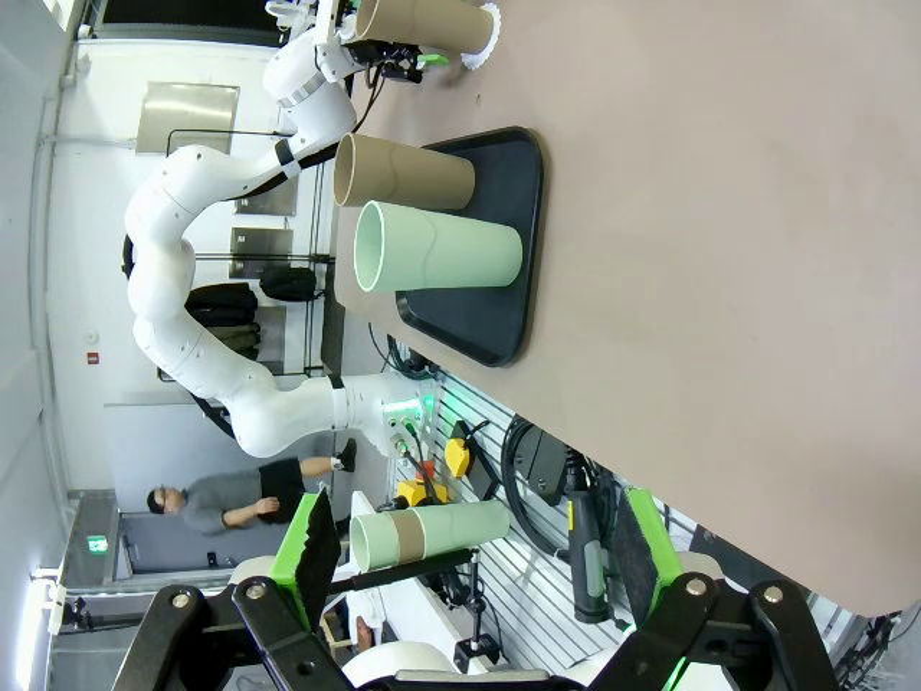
How long is the mint cup seen at (410, 248) from one end to the other? A rough figure will do. Write numbers in words.
Seventeen centimetres
Range to the tan cup seen at (376, 169)? A rough figure will do. Write numbers in words.
Fifty-four centimetres
In this picture, how far from the camera is the mint cup seen at (410, 248)? A rough figure will do. Write numbers in words.
Forty-six centimetres
would the mint cup seen at (410, 248) be more than 10 centimetres across
No
